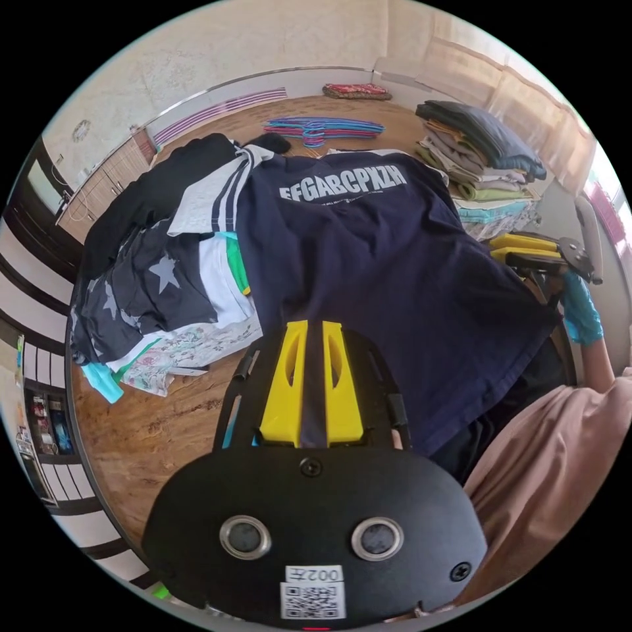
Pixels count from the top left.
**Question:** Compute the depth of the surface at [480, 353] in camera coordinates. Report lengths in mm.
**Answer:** Approximately 178 mm.

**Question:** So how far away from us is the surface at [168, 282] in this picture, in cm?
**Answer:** Roughly 25.5 cm from the viewpoint.

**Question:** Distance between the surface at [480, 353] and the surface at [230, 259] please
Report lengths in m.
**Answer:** They're about 0.371 m apart.

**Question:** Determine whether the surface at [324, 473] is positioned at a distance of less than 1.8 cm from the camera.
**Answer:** no

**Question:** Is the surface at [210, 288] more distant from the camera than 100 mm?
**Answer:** yes

